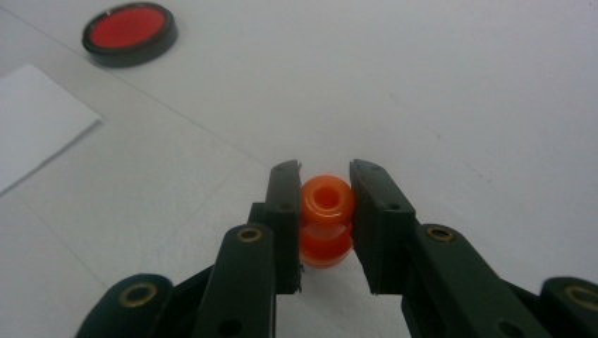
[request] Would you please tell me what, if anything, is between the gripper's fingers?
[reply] A small, shiny orange spool-shaped object
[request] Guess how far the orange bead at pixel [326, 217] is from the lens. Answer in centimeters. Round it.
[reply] 9 cm
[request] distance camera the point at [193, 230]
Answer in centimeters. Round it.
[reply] 15 cm
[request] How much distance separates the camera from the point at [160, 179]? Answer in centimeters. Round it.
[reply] 16 cm
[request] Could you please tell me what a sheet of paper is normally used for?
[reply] A sheet of paper is normally used for writing, drawing or printing on.
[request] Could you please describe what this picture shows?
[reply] A black two-fingered gripper is closed around a small, shiny orange object above a white surface, with a round red and black object and what looks like a white sheet of paper off to the left.
